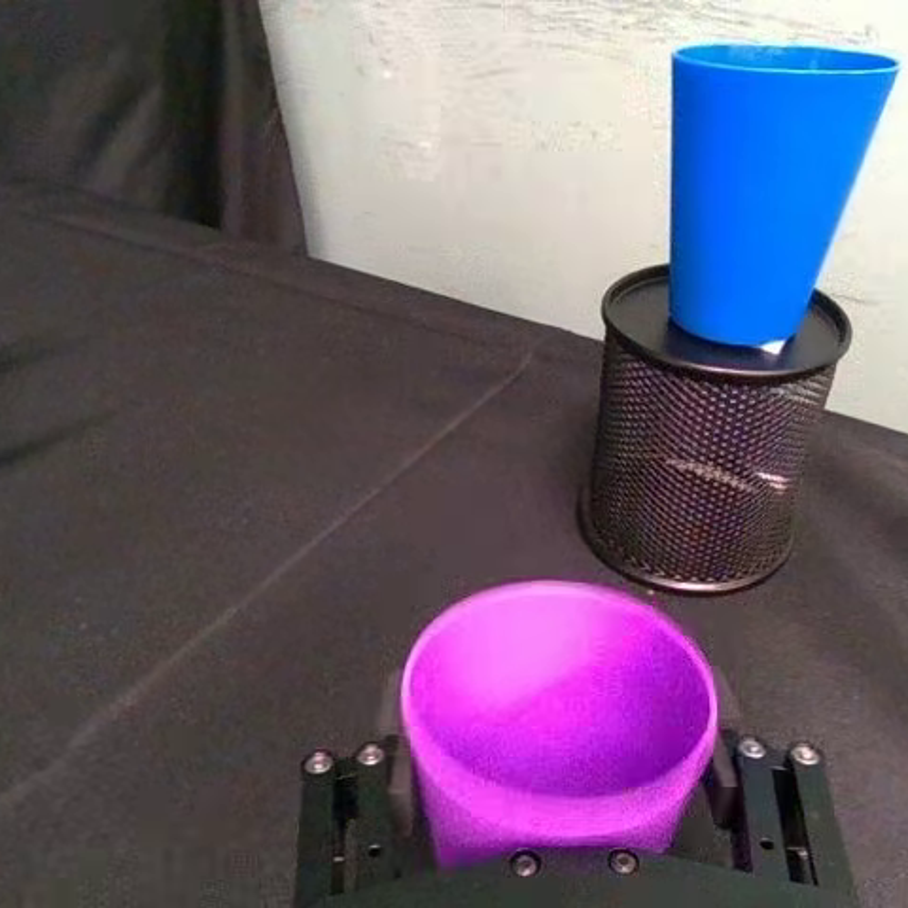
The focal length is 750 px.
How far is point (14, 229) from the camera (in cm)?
58.7
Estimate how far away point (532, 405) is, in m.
0.389
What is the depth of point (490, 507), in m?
0.324
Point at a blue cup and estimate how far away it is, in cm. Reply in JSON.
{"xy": [772, 122], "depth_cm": 19.5}
